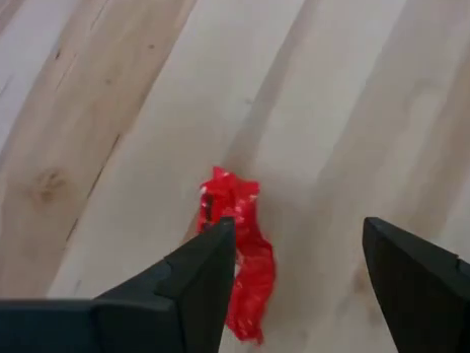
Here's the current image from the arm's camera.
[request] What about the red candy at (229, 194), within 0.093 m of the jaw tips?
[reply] Yes
